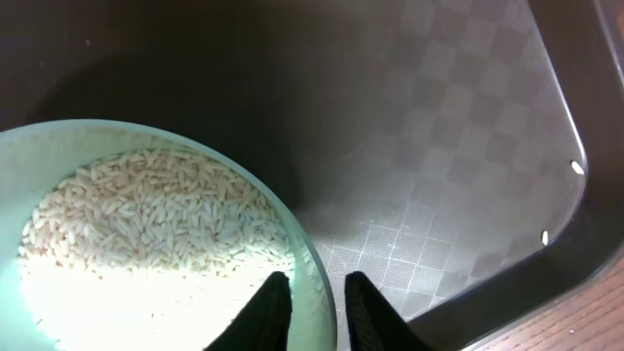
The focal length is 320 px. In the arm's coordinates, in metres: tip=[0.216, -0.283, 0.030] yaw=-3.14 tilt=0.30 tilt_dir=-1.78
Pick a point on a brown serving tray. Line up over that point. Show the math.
Brown serving tray: pixel (439, 146)
Spot straight below the gripper: (308, 262)
Offset right in the image ~ 0.050 m
Offset up in the image ~ 0.041 m
Image right, in the arm's axes = (cos(yaw), sin(yaw)) = (cos(-3.14), sin(-3.14)) = (-1.000, -0.002)
Image up, in the arm's axes = (-sin(yaw), cos(yaw)) = (0.002, -1.000)
Move = offset right * image right + offset up * image up = 0.050 * (-1.000, -0.002) + 0.041 * (0.002, -1.000) = (-0.050, -0.041) m
Goal = tip + move = (0.216, -0.283) + (-0.050, -0.041) = (0.166, -0.324) m
Distance to move = sqrt((-0.050)**2 + (-0.041)**2) = 0.065 m
Lined up to begin with (within 0.02 m)? 0.065 >= 0.02, so no
